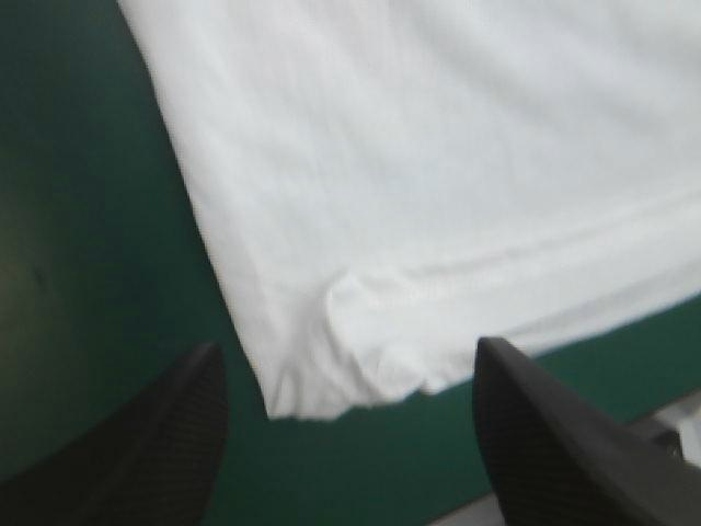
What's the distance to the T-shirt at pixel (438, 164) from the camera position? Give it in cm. 23.3
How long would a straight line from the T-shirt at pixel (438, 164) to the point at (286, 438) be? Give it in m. 0.138
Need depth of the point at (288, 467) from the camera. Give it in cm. 24.0
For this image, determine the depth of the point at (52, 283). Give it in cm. 20.3
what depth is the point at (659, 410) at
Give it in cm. 29.0
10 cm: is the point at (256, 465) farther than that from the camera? Yes.
